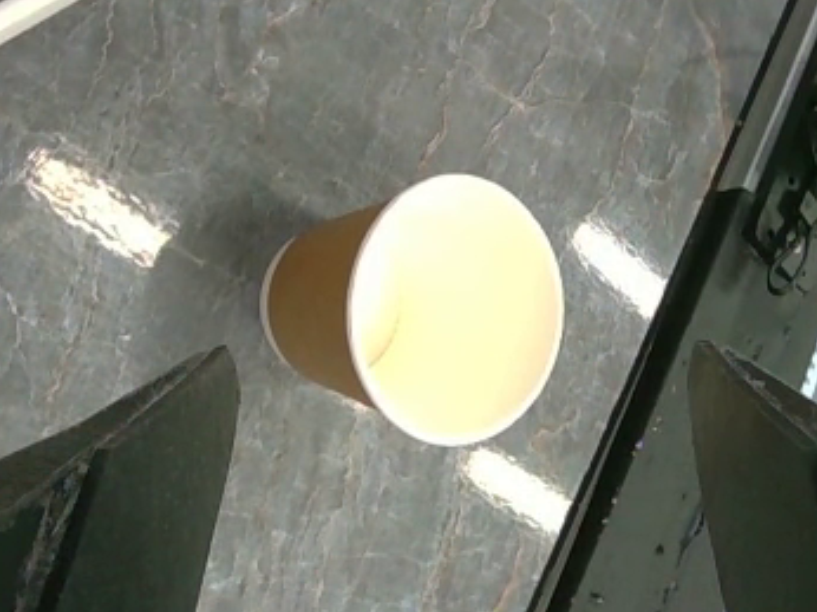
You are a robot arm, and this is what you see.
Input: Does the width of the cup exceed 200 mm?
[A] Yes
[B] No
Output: B
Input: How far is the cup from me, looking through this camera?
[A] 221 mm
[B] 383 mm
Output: B
